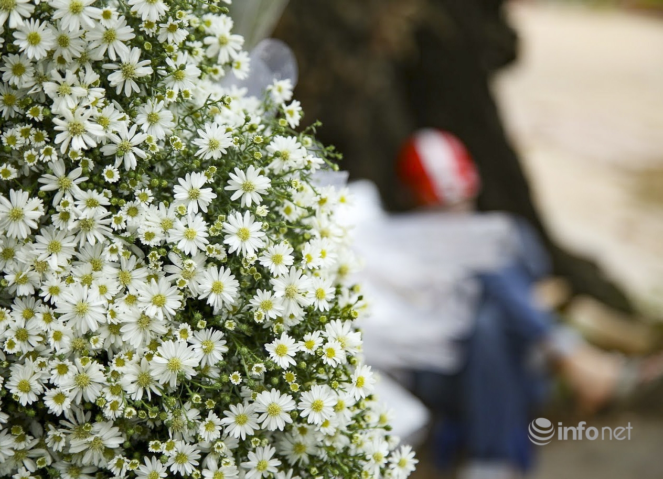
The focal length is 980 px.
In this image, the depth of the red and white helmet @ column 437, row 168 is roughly 9.1 feet.
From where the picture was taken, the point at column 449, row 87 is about 10.9 feet away.
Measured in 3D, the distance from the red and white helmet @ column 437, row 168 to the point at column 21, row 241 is 5.1 feet.
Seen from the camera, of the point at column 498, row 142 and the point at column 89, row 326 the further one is the point at column 498, row 142.
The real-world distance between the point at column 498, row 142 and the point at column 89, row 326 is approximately 7.2 feet.
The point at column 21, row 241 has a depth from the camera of 4.7 feet.
